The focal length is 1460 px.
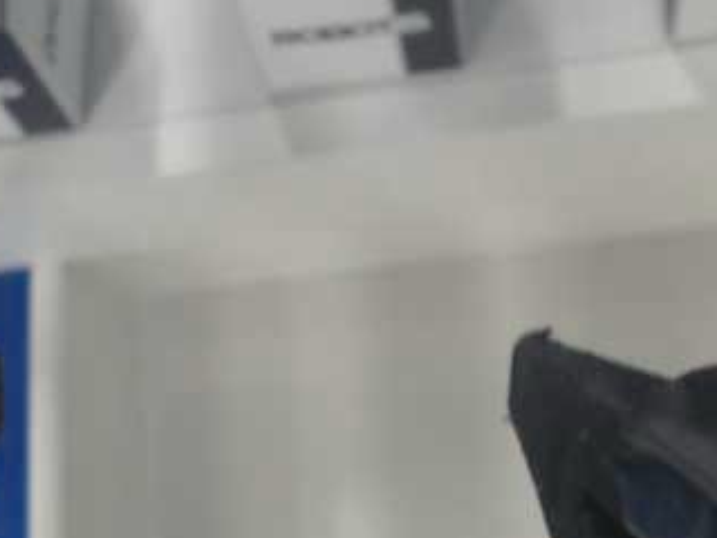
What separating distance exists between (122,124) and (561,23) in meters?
0.109

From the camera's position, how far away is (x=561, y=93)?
34.9 cm

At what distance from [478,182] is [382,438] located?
0.257ft

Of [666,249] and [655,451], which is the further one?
[666,249]

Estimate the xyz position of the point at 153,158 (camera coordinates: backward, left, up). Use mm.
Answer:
(-358, 50, 27)

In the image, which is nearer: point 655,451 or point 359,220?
point 655,451

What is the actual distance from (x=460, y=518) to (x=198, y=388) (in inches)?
3.30

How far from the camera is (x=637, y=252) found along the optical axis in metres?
0.415

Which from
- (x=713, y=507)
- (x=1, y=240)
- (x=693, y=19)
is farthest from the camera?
(x=1, y=240)

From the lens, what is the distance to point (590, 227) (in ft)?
1.344

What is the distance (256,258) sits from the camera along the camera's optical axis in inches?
16.14

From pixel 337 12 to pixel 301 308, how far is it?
0.387ft

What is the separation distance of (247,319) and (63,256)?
0.058 m

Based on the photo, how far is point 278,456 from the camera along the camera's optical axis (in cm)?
40.6

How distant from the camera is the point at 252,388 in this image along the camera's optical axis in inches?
16.31

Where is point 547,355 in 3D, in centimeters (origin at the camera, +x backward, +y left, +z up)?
(-14.7, -1.9, -0.9)

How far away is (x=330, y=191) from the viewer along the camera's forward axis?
0.371 metres

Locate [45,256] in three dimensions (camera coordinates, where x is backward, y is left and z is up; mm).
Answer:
(-395, 86, 4)

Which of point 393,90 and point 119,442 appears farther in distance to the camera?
point 119,442

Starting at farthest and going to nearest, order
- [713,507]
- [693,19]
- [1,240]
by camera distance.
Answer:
[1,240] → [693,19] → [713,507]

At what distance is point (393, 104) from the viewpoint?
13.93 inches

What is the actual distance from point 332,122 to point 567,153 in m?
0.058

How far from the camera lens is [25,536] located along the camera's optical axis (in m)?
0.402
